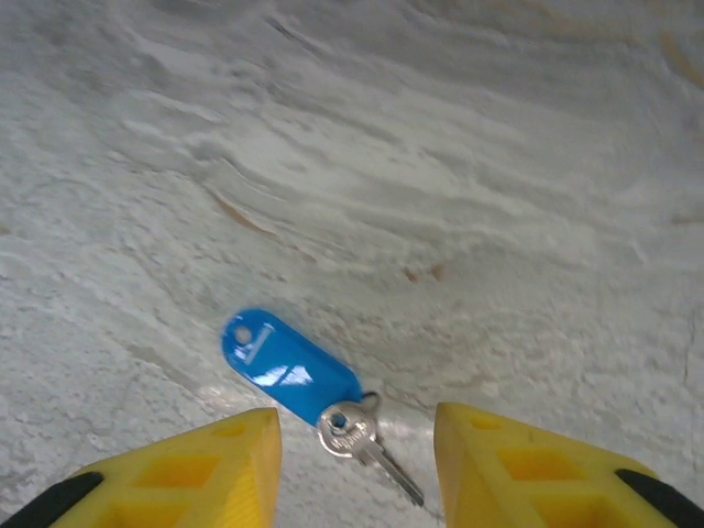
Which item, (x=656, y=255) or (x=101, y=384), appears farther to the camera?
(x=101, y=384)

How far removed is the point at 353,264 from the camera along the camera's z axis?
130mm

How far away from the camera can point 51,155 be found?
0.142 meters

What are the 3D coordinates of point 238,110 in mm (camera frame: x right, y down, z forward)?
(-36, -48, 132)

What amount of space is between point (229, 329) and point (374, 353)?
46 mm

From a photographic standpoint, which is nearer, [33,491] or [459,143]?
[459,143]

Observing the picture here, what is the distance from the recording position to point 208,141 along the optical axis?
5.28 inches

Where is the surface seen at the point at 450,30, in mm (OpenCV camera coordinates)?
(28, -67, 122)

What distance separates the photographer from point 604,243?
4.73 inches

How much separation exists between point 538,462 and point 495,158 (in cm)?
8.2

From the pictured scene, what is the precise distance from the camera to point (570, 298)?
0.122 metres

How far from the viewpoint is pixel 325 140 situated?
0.423ft

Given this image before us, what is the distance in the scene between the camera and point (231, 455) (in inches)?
2.75

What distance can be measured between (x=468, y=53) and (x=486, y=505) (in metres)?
0.113

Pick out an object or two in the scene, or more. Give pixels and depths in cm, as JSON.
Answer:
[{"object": "marble table", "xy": [440, 165], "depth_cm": 12.5}, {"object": "blue key", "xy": [288, 365], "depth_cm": 13.2}]

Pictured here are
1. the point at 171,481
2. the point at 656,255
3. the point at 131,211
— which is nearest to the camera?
the point at 171,481

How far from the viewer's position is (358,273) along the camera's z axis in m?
0.130

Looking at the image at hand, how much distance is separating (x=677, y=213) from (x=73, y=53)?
0.190m
